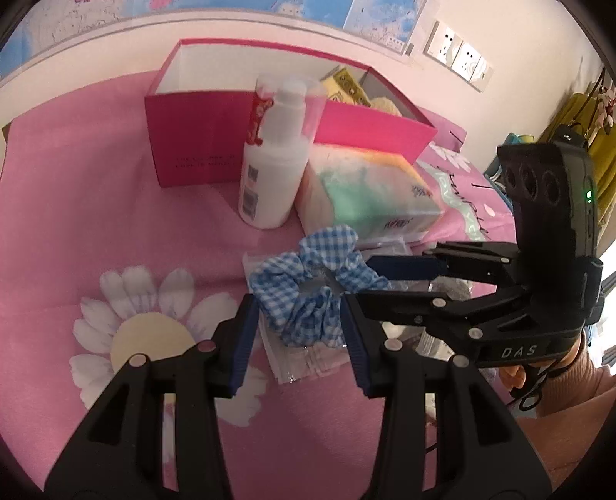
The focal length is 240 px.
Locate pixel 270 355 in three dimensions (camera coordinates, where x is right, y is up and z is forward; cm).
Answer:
(-1.8, -7.1, 13.5)

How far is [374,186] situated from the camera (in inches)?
6.55

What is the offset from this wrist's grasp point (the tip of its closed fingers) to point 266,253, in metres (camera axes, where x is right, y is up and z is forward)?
(-0.024, 0.026, 0.045)

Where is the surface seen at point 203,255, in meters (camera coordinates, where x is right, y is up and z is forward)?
(-0.068, -0.010, 0.159)

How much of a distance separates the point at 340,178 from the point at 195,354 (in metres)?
0.139

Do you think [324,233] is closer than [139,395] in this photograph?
No

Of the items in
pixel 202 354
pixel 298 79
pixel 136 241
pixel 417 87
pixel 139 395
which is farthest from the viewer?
pixel 417 87

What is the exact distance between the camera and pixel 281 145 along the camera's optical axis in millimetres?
132

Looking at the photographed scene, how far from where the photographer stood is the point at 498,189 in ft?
2.112

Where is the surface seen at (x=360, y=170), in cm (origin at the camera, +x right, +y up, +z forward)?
(4.8, 5.5, 17.2)

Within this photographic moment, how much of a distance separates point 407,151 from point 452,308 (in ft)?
0.656

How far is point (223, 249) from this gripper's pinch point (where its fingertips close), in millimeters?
73

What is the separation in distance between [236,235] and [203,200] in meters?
0.047

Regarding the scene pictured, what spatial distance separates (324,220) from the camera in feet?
0.518

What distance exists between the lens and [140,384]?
5.1cm

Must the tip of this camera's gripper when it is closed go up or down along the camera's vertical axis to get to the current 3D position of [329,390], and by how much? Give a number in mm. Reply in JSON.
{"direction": "down", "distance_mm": 61}

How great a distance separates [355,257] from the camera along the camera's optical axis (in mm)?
145

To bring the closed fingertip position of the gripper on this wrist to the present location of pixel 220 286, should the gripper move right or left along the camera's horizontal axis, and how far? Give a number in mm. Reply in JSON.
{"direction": "left", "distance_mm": 52}

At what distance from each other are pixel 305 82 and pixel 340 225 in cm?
9.4

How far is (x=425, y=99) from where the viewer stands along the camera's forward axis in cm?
39.6

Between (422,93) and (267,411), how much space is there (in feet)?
1.873

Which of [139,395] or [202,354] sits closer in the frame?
[139,395]

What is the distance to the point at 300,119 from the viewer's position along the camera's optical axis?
0.416 ft

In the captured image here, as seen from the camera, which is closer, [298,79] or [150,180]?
[298,79]

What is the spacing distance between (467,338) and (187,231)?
189mm

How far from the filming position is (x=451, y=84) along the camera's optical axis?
363mm

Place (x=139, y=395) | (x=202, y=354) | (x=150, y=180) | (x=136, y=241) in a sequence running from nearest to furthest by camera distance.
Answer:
(x=139, y=395) < (x=202, y=354) < (x=136, y=241) < (x=150, y=180)
